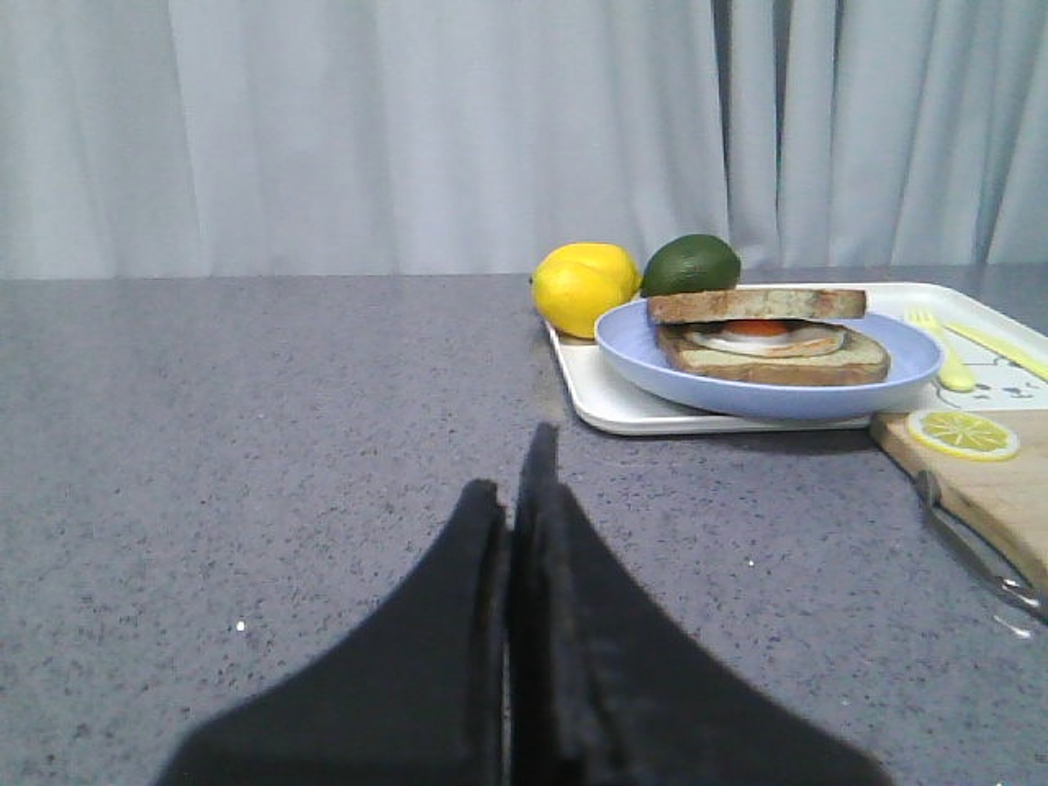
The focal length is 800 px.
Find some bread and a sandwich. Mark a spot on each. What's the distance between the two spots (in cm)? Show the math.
Bread: pixel (762, 302), depth ≈ 50.9 cm
Sandwich: pixel (762, 334), depth ≈ 52.0 cm
Offset in the image plane ≈ 2.1 cm
Depth offset = 52.0 - 50.9 = 1.1 cm
Distance = √(offset in the image plane² + depth offset²) = √(2.1² + 1.1²) = 2.4 cm
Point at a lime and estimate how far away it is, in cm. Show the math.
Location: (693, 262)
Opposite edges: (645, 267), (740, 259)
Size in the image = √((740 - 645)² + (267 - 259)²) = 95 px
Real size ≈ 7.8 cm
Distance from the camera = focal length × real size / size in the image = 800 × 7.8 / 95 = 65.7 cm
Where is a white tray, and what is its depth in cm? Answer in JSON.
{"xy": [609, 402], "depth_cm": 52.5}
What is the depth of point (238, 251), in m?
0.775
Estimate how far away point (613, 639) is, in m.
0.077
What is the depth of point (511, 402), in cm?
53.2
